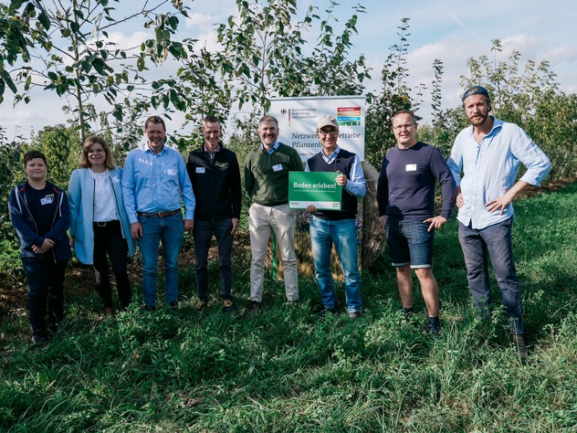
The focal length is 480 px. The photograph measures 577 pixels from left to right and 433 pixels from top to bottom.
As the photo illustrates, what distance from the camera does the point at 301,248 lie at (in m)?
6.15

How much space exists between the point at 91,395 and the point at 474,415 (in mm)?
2562

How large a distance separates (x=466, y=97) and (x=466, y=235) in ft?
3.77

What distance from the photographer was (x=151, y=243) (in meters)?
4.77

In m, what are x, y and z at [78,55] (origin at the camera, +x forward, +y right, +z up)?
(4.99, -2.22, 1.70)

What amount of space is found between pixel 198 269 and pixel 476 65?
1434 cm

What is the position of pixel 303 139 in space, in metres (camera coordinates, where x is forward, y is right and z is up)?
(5.87, 0.19, 0.95)

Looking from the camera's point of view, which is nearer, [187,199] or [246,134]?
[187,199]

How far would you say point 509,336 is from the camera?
401cm

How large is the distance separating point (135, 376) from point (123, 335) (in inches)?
20.6

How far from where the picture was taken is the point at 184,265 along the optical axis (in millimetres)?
6537

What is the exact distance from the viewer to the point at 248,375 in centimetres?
354

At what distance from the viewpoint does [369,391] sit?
3.20 metres

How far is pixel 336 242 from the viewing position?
472 cm

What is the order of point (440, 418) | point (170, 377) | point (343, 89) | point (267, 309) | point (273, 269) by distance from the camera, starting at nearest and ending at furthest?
point (440, 418)
point (170, 377)
point (267, 309)
point (273, 269)
point (343, 89)

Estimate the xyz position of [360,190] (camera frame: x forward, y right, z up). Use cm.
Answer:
(459, 69, 25)

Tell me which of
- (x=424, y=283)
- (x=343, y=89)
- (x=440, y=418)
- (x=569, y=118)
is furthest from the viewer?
(x=569, y=118)

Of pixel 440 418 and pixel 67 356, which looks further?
pixel 67 356

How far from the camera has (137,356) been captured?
384 cm

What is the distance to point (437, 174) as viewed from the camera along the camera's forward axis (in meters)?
4.13

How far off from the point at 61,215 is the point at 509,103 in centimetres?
1537

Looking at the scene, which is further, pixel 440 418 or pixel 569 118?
pixel 569 118

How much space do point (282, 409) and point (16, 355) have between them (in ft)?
7.76
